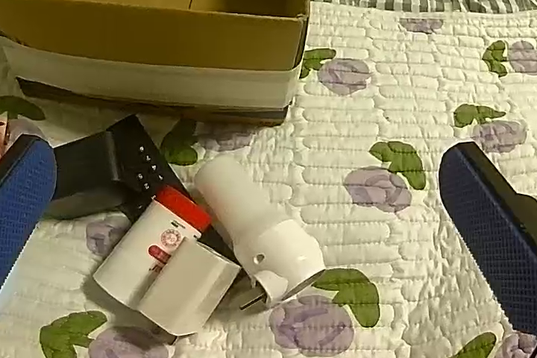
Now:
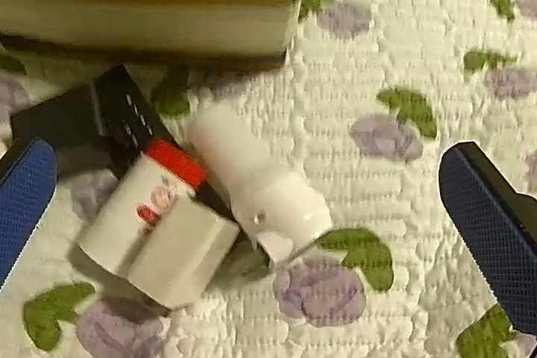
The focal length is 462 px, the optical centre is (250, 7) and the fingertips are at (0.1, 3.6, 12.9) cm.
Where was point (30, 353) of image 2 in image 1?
out of view
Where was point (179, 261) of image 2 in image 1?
[185, 295]
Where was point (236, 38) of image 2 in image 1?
[241, 95]
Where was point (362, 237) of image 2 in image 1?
[352, 278]
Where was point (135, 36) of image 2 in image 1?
[147, 91]
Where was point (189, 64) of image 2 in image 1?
[197, 117]
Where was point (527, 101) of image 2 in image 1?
[512, 154]
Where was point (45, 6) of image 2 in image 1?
[64, 59]
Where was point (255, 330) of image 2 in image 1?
out of view
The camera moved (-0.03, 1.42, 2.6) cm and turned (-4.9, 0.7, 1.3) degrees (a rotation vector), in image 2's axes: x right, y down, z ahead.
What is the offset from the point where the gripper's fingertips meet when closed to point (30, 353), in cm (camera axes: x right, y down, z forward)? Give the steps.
Same point in image 1: out of view, so can't triangulate
Depth ≈ 15.7 cm
Right of the camera ≈ -10.7 cm
Down from the camera ≈ 16.8 cm
Offset = (right, down, depth) - fingertips = (-10.7, 16.8, 15.7) - (0.1, 3.6, 12.9) = (-10.8, 13.2, 2.8) cm
Is that point where the fingertips would close? no
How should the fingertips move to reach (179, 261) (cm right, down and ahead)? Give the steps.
Same point in image 1: (185, 295)
Lens distortion: too large to triangulate
Depth ≈ 18.3 cm
Right of the camera ≈ -3.2 cm
Down from the camera ≈ 11.4 cm
Offset = (right, down, depth) - fingertips = (-3.2, 11.4, 18.3) - (0.1, 3.6, 12.9) = (-3.3, 7.8, 5.4) cm
Is that point where the fingertips would close? no
